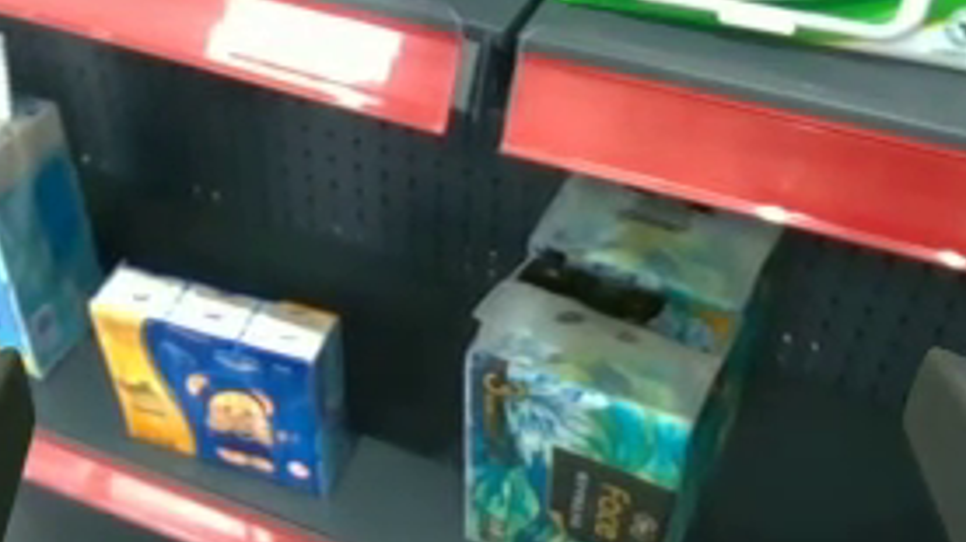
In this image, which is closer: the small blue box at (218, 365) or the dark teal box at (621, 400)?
the dark teal box
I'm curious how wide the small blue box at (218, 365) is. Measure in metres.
about 0.163m
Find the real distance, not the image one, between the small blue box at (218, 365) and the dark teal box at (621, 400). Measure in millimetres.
about 257mm
